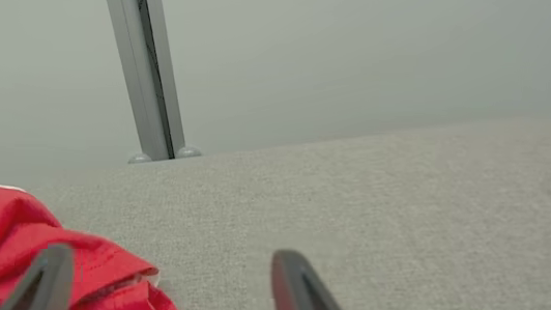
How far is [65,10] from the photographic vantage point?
609mm

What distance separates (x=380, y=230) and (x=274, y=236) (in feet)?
0.186

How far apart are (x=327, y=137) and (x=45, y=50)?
0.383m

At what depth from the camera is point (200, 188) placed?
1.144 ft

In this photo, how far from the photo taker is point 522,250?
0.874ft

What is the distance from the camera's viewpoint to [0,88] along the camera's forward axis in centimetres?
63.6

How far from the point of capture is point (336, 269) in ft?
0.839

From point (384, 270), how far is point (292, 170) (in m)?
0.129

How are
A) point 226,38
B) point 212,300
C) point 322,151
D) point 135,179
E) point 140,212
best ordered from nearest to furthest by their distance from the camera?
point 212,300 < point 140,212 < point 135,179 < point 322,151 < point 226,38

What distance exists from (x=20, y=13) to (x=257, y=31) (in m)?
0.291

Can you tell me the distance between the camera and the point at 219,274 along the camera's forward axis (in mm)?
255

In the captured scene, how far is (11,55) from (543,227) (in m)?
0.604

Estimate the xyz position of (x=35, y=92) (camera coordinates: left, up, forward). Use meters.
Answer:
(0.316, 0.086, 0.644)

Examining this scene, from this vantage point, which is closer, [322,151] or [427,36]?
[322,151]

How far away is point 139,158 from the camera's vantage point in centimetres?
69.2

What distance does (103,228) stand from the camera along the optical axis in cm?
30.2

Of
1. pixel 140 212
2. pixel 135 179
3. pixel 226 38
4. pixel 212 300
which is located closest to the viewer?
pixel 212 300

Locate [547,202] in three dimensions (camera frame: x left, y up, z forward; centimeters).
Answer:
(-14.7, -2.8, 30.5)

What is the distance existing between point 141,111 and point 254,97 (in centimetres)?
15.0

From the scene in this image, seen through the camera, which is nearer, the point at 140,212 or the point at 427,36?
the point at 140,212

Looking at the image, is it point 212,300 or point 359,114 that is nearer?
point 212,300

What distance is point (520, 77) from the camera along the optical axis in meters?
0.690

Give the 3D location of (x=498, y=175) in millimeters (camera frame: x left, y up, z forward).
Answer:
(-134, -14, 338)
